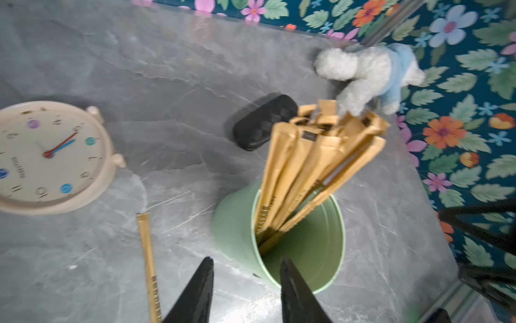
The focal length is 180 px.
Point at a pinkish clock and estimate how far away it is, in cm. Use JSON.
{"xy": [50, 156], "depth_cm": 21.2}
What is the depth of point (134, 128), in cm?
28.1
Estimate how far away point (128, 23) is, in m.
0.33
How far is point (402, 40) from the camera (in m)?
0.60
